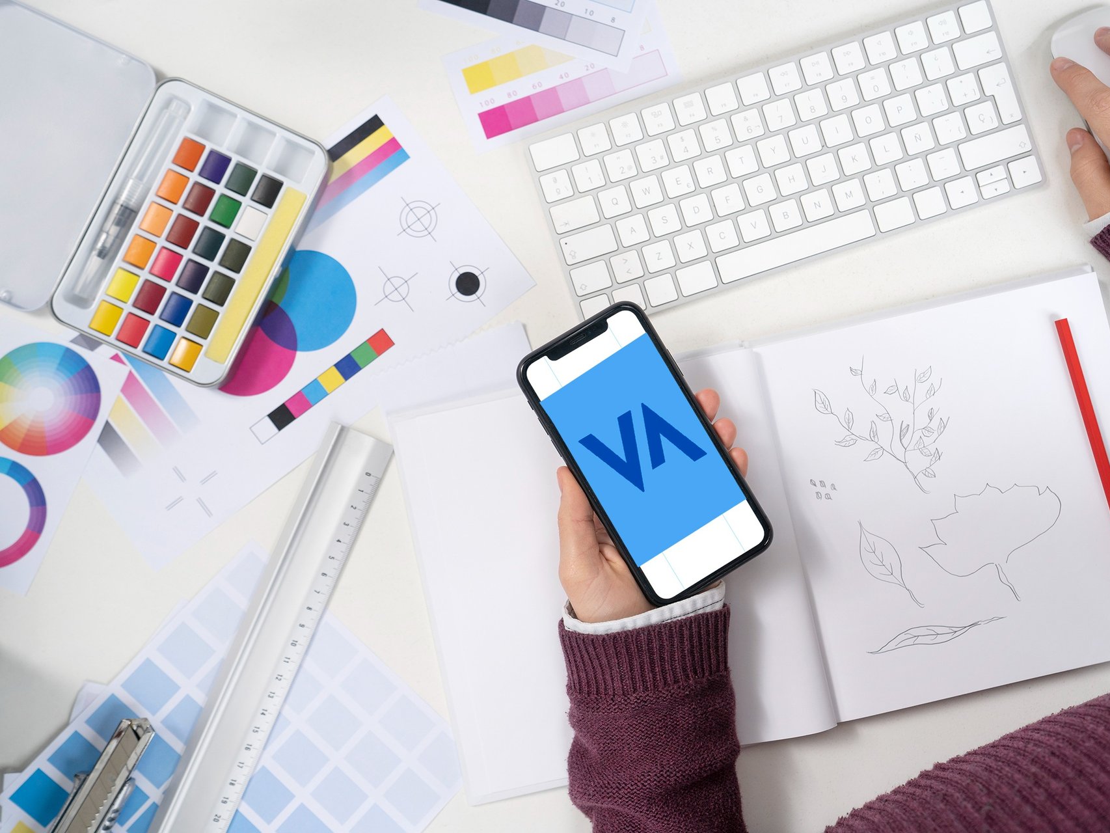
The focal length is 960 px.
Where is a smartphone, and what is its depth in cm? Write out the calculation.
Pixel: (643, 452)
Edge pixels: (571, 330), (718, 577)
Apparent size = √((718 - 571)² + (577 - 330)²) = 287 px
Actual size ≈ 15.0 cm
Depth = focal length × actual size / apparent size = 960 × 15.0 / 287 = 50.2 cm
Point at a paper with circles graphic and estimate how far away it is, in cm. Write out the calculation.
Pixel: (309, 339)
Edge pixels: (125, 530), (459, 189)
Apparent size = √((459 - 125)² + (530 - 189)²) = 477 px
Actual size ≈ 27.1 cm
Depth = focal length × actual size / apparent size = 960 × 27.1 / 477 = 54.5 cm
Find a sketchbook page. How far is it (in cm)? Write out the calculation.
Pixel: (965, 497)
Edge pixels: (920, 314), (1010, 681)
Apparent size = √((1010 - 920)² + (681 - 314)²) = 378 px
Actual size ≈ 21.2 cm
Depth = focal length × actual size / apparent size = 960 × 21.2 / 378 = 53.8 cm
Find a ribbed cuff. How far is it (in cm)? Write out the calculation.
Pixel: (646, 656)
Edge pixels: (568, 669), (727, 642)
Apparent size = √((727 - 568)² + (669 - 642)²) = 161 px
Actual size ≈ 8.3 cm
Depth = focal length × actual size / apparent size = 960 × 8.3 / 161 = 49.5 cm
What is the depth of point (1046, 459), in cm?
53.9
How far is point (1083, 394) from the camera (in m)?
0.537
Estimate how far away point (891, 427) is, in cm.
53.7
